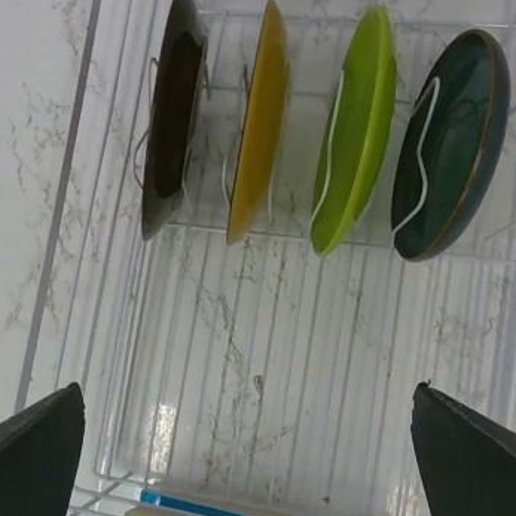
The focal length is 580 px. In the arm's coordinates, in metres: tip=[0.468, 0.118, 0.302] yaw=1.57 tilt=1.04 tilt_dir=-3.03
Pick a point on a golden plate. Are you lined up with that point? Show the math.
Golden plate: pixel (258, 119)
Where the gripper would land if it went straight down: (318, 412)
Gap right in the picture ≈ -0.018 m
Gap up in the picture ≈ 0.150 m
Picture right, in the arm's axes = (cos(yaw), sin(yaw)) = (cos(1.57), sin(1.57)) = (0.001, 1.000)
Picture up, in the arm's axes = (-sin(yaw), cos(yaw)) = (-1.000, 0.001)
Move = gap right * picture right + gap up * picture up = -0.018 * (0.001, 1.000) + 0.150 * (-1.000, 0.001) = (-0.150, -0.018) m
New position = tip + move = (0.468, 0.118) + (-0.150, -0.018) = (0.318, 0.100) m
Distance to move = sqrt((-0.150)^2 + (-0.018)^2) = 0.151 m
Lined up (within 0.02 m)? 0.151 >= 0.02, so no
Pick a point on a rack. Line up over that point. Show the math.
Rack: pixel (269, 365)
Where the gripper would land if it went straight down: (318, 412)
Gap right in the picture ≈ -0.035 m
Gap up in the picture ≈ 0.035 m
Picture right, in the arm's axes = (cos(yaw), sin(yaw)) = (cos(1.57), sin(1.57)) = (0.001, 1.000)
Picture up, in the arm's axes = (-sin(yaw), cos(yaw)) = (-1.000, 0.001)
Move = gap right * picture right + gap up * picture up = -0.035 * (0.001, 1.000) + 0.035 * (-1.000, 0.001) = (-0.035, -0.035) m
New position = tip + move = (0.468, 0.118) + (-0.035, -0.035) = (0.433, 0.083) m
Distance to move = sqrt((-0.035)^2 + (-0.035)^2) = 0.049 m
Already lined up (within 0.02 m)? 0.049 >= 0.02, so no
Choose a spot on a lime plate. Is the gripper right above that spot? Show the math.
Lime plate: pixel (357, 113)
Where the gripper would land if it went straight down: (318, 412)
Gap right in the picture ≈ 0.034 m
Gap up in the picture ≈ 0.158 m
Picture right, in the arm's axes = (cos(yaw), sin(yaw)) = (cos(1.57), sin(1.57)) = (0.001, 1.000)
Picture up, in the arm's axes = (-sin(yaw), cos(yaw)) = (-1.000, 0.001)
Move = gap right * picture right + gap up * picture up = 0.034 * (0.001, 1.000) + 0.158 * (-1.000, 0.001) = (-0.158, 0.034) m
New position = tip + move = (0.468, 0.118) + (-0.158, 0.034) = (0.310, 0.152) m
Distance to move = sqrt((-0.158)^2 + 0.034^2) = 0.162 m
Lined up (within 0.02 m)? 0.162 >= 0.02, so no
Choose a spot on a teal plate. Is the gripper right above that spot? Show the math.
Teal plate: pixel (449, 142)
Where the gripper would land if it went straight down: (318, 412)
Gap right in the picture ≈ 0.087 m
Gap up in the picture ≈ 0.154 m
Picture right, in the arm's axes = (cos(yaw), sin(yaw)) = (cos(1.57), sin(1.57)) = (0.001, 1.000)
Picture up, in the arm's axes = (-sin(yaw), cos(yaw)) = (-1.000, 0.001)
Move = gap right * picture right + gap up * picture up = 0.087 * (0.001, 1.000) + 0.154 * (-1.000, 0.001) = (-0.154, 0.087) m
New position = tip + move = (0.468, 0.118) + (-0.154, 0.087) = (0.314, 0.205) m
Distance to move = sqrt((-0.154)^2 + 0.087^2) = 0.177 m
Lined up (within 0.02 m)? 0.177 >= 0.02, so no
